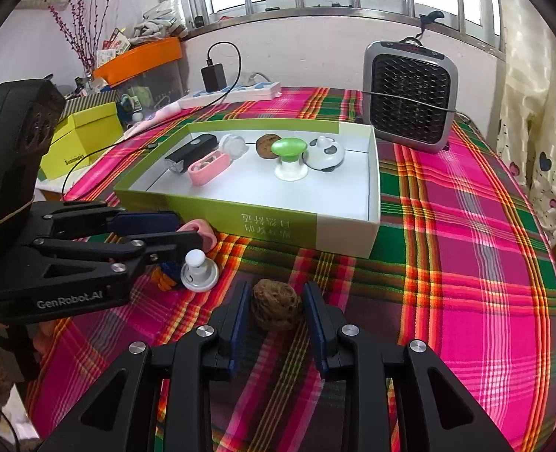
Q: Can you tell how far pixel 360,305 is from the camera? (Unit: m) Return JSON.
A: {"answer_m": 0.126}
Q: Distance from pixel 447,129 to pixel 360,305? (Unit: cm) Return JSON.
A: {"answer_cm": 23.1}
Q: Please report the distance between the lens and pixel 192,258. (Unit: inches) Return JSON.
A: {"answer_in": 5.1}
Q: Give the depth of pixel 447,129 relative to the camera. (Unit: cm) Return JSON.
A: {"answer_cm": 19.5}
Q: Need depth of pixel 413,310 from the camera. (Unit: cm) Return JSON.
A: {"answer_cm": 11.7}
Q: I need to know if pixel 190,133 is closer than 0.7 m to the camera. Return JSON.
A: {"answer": true}
